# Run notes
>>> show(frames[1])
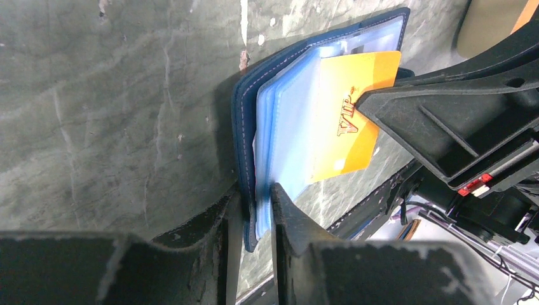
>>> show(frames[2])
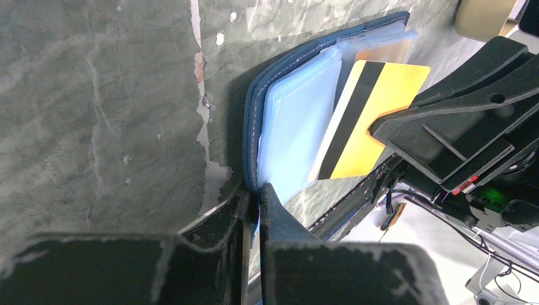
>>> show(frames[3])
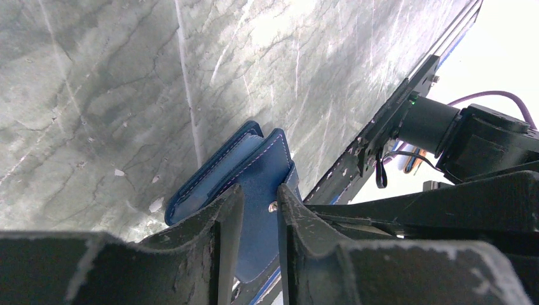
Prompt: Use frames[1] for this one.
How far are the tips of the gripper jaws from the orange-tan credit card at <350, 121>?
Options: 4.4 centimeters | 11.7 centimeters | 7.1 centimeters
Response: 7.1 centimeters

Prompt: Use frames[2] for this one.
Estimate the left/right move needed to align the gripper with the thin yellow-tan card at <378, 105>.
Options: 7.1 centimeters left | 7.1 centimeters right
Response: 7.1 centimeters right

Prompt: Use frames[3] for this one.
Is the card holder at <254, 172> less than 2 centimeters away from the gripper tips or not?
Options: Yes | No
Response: Yes

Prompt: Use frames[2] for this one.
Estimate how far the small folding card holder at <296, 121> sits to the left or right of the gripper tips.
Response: 1.9 centimeters right

